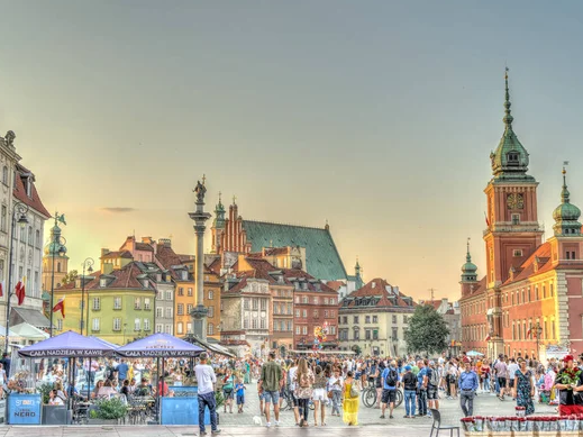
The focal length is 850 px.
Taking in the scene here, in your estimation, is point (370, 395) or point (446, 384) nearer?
point (370, 395)

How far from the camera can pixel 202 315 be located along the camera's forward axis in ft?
137

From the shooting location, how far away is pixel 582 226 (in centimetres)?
7230

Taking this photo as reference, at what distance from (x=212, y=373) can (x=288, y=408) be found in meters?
10.5

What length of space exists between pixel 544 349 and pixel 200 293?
3361 centimetres

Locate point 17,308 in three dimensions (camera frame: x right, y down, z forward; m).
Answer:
(-16.07, 5.27, 49.95)

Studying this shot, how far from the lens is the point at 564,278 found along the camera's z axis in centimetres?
6634

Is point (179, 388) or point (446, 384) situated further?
point (446, 384)

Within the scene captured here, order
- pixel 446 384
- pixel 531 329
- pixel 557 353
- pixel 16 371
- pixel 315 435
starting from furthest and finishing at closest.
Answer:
1. pixel 531 329
2. pixel 557 353
3. pixel 446 384
4. pixel 16 371
5. pixel 315 435

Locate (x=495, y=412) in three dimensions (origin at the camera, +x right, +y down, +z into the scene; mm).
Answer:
(6446, 6127, 26924)

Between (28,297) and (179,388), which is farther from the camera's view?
(28,297)

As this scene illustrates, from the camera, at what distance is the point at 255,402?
33605mm

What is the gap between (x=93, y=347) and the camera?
22.0 metres

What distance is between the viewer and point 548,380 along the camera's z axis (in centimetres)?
3017

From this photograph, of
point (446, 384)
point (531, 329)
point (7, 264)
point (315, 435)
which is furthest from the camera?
point (531, 329)

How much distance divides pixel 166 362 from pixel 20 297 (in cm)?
1352

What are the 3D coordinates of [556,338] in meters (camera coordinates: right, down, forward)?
(20.60, 9.34, 66.39)

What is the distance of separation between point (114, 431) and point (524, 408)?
410 inches

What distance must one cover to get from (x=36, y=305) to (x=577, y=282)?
40191 mm

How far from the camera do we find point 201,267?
146 ft

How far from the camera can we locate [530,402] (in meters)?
22.6

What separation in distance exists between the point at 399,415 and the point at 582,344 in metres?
43.9

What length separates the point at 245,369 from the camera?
54406 mm
